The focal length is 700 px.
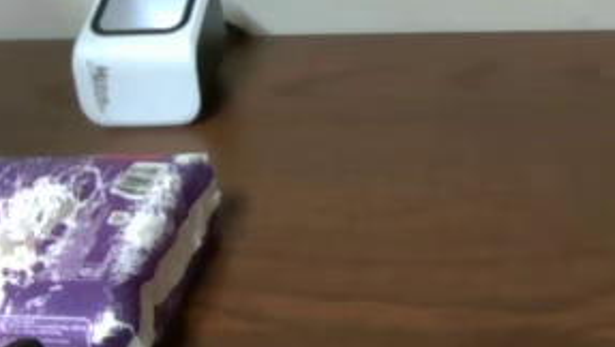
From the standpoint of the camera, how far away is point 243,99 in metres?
0.533

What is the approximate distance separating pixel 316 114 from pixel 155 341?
233 millimetres

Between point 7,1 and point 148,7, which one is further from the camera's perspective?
point 7,1

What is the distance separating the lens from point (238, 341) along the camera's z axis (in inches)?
13.11

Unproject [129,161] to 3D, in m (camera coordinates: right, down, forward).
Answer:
(-0.089, -0.007, 0.366)

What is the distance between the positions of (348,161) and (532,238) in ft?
0.434

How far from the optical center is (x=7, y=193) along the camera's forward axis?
35.3 centimetres

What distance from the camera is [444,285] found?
343mm

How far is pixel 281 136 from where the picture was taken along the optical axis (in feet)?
1.588

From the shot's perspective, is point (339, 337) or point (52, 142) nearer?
point (339, 337)

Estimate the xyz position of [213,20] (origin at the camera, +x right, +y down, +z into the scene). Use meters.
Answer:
(-0.069, -0.116, 0.531)

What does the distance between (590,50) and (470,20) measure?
0.106 metres

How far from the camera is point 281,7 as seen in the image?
0.615 metres

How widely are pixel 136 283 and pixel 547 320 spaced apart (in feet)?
0.600

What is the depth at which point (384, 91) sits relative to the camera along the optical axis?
52.2 centimetres

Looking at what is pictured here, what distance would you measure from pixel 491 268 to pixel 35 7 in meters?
0.505

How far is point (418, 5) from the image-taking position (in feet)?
1.930

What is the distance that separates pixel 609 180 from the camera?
0.397 metres

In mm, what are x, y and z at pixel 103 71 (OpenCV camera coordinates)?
(-138, -71, 494)

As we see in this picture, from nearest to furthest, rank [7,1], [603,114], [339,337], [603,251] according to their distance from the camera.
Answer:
[339,337] < [603,251] < [603,114] < [7,1]

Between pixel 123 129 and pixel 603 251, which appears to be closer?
pixel 603 251

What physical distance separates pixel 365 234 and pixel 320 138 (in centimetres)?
11.0

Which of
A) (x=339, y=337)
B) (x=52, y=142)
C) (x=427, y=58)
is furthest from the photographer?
(x=427, y=58)
